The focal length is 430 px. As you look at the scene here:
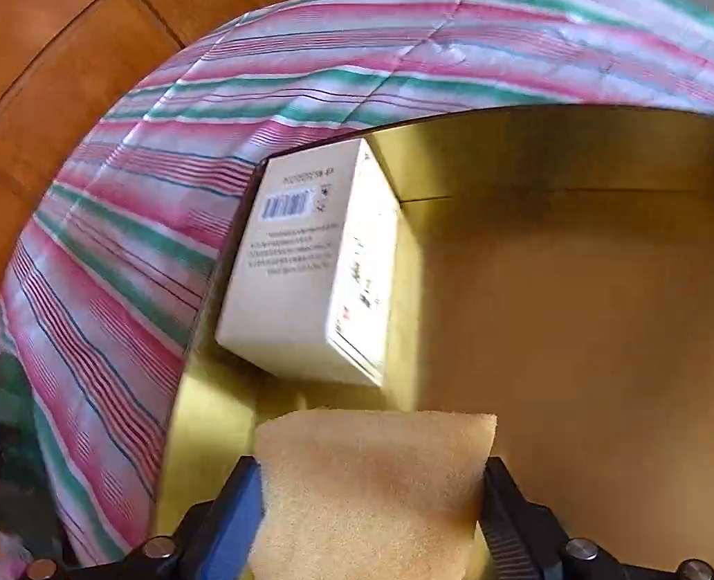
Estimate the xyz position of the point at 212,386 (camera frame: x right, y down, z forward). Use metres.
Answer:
(-0.061, 0.039, 0.169)

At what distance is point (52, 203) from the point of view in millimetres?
479

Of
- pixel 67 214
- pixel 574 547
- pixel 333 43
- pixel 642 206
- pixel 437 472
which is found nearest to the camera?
pixel 574 547

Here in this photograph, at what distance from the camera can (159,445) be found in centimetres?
21.0

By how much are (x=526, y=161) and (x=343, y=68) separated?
7.93 inches

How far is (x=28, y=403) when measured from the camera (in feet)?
0.997

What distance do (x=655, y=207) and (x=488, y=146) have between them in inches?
3.42

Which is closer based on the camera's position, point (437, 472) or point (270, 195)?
point (437, 472)

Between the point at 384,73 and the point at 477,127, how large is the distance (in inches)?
6.15

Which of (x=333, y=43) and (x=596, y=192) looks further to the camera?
(x=333, y=43)

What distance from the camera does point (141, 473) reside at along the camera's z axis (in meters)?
0.205

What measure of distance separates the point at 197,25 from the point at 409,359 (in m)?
0.831

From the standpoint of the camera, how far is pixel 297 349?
5.96 inches

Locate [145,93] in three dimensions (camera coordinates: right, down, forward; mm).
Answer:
(-299, -291, 510)

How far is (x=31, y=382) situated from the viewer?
0.958 ft

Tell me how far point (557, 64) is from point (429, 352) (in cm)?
21.9

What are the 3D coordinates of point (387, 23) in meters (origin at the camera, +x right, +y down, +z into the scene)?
(0.026, -0.244, 0.331)

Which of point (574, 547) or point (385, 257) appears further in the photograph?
point (385, 257)

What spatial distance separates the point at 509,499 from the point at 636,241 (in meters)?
0.140

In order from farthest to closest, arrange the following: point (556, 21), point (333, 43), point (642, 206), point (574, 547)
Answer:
1. point (333, 43)
2. point (556, 21)
3. point (642, 206)
4. point (574, 547)

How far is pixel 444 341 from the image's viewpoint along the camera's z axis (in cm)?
17.7

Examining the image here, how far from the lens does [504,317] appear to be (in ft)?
0.562

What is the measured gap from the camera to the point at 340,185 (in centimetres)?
17.2
